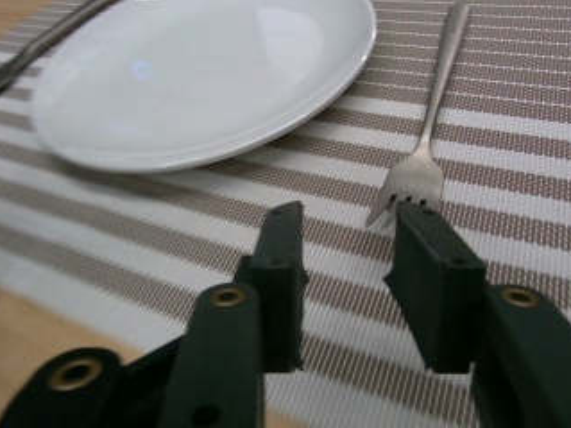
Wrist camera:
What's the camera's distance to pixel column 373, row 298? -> Close to 13.5cm.
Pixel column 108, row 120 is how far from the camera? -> About 22.3cm from the camera.
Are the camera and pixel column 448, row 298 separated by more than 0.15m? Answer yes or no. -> no
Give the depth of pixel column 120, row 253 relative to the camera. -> About 17.1cm from the camera.
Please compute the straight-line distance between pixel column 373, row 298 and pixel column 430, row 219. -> 5.3cm
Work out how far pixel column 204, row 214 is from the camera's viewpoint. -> That's 17.4cm.
